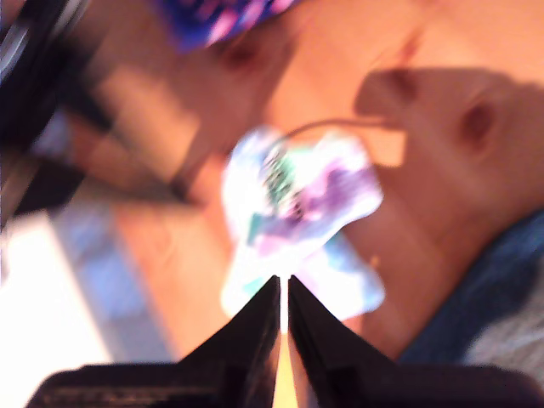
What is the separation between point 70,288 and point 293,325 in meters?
0.37

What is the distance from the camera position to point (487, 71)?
24.6 centimetres

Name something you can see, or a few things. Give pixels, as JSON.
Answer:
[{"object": "crumpled pastel tie-dye sock", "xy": [297, 195]}]

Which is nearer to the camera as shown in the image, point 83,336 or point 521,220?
point 521,220

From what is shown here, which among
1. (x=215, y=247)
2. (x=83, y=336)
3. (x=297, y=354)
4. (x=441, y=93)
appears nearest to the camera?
(x=297, y=354)

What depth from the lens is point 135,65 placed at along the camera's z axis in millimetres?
382

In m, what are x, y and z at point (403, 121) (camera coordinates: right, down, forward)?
(0.087, -0.057, 0.268)

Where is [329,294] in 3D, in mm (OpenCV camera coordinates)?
(36, 63, 270)

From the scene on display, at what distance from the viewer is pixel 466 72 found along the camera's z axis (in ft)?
0.83

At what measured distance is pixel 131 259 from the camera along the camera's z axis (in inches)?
14.76

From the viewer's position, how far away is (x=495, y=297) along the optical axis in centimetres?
23.3

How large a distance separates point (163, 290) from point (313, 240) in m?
0.17

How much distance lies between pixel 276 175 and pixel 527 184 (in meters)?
0.15

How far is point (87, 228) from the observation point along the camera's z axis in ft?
1.32

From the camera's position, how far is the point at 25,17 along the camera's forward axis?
0.13 m

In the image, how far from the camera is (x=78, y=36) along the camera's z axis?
0.440 ft

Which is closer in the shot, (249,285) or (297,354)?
(297,354)

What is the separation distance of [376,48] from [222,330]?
248mm
